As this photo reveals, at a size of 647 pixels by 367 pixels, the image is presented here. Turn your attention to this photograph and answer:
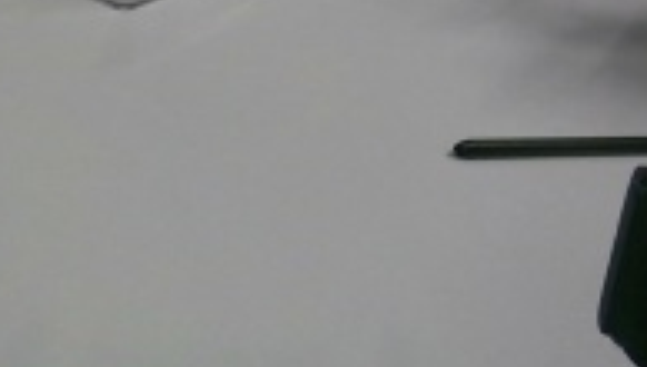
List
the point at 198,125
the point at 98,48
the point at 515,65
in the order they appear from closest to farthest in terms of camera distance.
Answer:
the point at 198,125 < the point at 98,48 < the point at 515,65

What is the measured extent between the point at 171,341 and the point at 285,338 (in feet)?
0.107

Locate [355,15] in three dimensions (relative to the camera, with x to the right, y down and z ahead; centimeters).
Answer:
(1.6, -9.5, 41.5)

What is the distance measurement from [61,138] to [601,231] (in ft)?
0.668

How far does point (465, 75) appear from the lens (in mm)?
379

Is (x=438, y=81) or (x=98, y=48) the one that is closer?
(x=98, y=48)

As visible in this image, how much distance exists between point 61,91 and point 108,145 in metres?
0.043

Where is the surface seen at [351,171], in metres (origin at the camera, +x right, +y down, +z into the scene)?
(0.010, -0.005, 0.287)

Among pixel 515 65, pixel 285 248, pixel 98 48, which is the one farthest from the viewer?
pixel 515 65

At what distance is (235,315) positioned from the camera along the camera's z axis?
21.2 cm

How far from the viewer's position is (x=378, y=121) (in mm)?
322

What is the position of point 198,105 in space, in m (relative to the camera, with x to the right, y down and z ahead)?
(-0.054, -0.033, 0.303)

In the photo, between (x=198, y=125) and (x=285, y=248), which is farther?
(x=198, y=125)

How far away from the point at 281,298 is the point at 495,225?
94 mm

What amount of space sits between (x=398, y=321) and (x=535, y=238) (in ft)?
0.250

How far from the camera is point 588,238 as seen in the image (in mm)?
284

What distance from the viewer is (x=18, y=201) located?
0.751 ft

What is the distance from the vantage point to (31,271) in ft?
0.673

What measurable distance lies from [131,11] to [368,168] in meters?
0.162

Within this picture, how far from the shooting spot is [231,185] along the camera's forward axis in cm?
26.2

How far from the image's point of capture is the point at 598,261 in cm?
27.3

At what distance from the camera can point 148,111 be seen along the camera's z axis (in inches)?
11.44

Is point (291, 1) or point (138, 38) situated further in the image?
point (291, 1)
